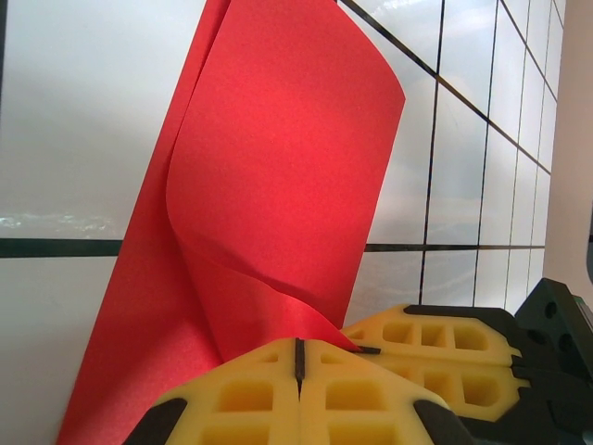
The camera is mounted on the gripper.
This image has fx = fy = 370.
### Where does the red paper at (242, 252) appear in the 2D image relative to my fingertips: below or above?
In the 2D image, the red paper at (242, 252) is above the fingertips.

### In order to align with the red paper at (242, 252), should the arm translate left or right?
Left, judging by the image.

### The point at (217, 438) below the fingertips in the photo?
Yes.

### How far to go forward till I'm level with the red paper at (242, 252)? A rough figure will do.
Looks like 3 cm.

